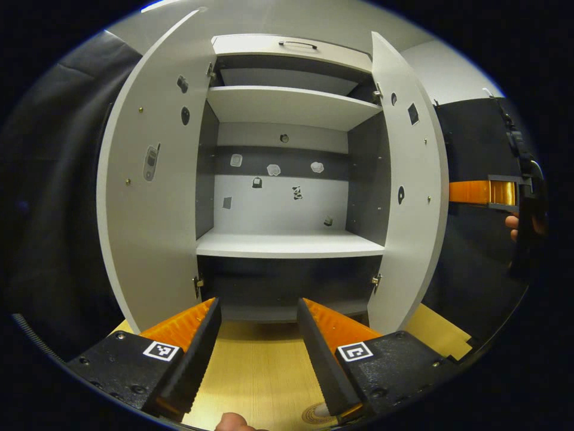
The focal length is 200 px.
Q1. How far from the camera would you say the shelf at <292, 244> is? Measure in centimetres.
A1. ~44.6 cm

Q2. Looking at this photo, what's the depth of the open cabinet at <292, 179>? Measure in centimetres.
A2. ~64.7 cm

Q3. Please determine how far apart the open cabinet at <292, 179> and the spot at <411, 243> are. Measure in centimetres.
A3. ~44.8 cm

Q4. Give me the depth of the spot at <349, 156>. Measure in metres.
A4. ~0.659 m

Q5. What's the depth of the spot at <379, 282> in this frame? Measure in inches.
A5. ~15.7 in

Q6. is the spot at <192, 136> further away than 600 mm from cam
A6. No

